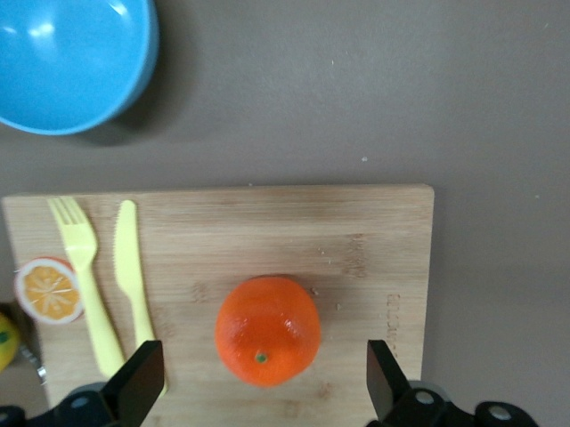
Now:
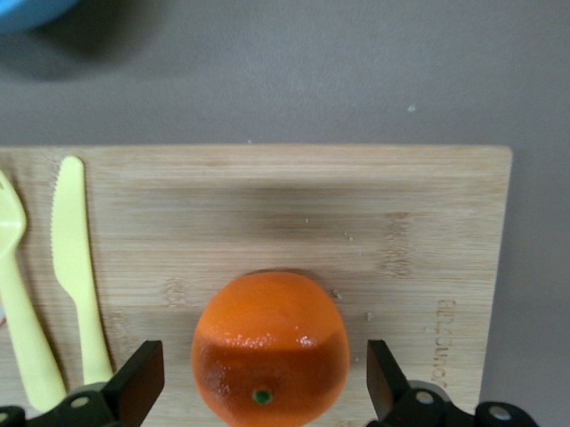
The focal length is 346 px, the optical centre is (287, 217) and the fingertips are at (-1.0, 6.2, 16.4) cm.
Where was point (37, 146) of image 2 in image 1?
[104, 193]
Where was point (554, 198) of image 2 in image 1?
[469, 221]
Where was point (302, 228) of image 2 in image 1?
[288, 245]
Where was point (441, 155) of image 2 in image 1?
[384, 193]
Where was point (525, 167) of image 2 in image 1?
[443, 201]
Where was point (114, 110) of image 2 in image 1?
[155, 165]
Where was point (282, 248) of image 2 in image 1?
[275, 260]
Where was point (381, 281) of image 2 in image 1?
[346, 282]
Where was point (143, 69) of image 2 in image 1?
[174, 137]
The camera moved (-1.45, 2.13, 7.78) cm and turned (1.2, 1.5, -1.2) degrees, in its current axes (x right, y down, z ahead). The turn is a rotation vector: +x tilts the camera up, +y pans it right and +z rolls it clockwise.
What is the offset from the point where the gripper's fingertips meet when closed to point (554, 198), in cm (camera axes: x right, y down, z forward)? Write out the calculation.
In image 1: (469, 221)
Lens distortion: small
Corrected for the turn = (469, 221) rotated by (-1.2, -1.5, 1.2) degrees = (457, 232)
Shift in x = 457 − 554 = -97 px
Pixels from centre = 457 − 287 = 170 px
Depth = (focal length × move right − pixels from centre × move ahead) / shift = (346 × (-1.45) − 170 × 7.78) / (-97) = (-501.7 − 1322.6) / (-97) = -1824.3 / (-97) = 18.8 cm
Right of the camera ≈ 14.7 cm
Down from the camera ≈ -1.0 cm
From the fingertips = (right, down, depth) − fingertips = (14.7, -1.0, 18.8) − (-1.0, 6.2, 16.4) = (15.7, -7.2, 2.4) cm
Would the fingertips close on that exact spot? no
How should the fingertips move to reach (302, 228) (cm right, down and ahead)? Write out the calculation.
In image 1: (288, 245)
Lens distortion: small
Corrected for the turn = (288, 245) rotated by (-1.2, -1.5, 1.2) degrees = (278, 252)
Shift in x = 278 − 302 = -24 px
Pixels from centre = 278 − 287 = -9 px
Depth = (focal length × move right − pixels from centre × move ahead) / shift = (346 × (-1.45) − (-9) × 7.78) / (-24) = (-501.7 − (-70.02)) / (-24) = -431.68 / (-24) = 18.0 cm
Right of the camera = (x − centre x) × depth / focal length = (302 − 287) × 18.0 / 346 = 0.8 cm
Down from the camera = (y − centre y) × depth / focal length = (228 − 217) × 18.0 / 346 = 0.6 cm
From the fingertips = (right, down, depth) − fingertips = (0.8, 0.6, 18.0) − (-1.0, 6.2, 16.4) = (1.8, -5.6, 1.6) cm
Would the fingertips close on that exact spot? no
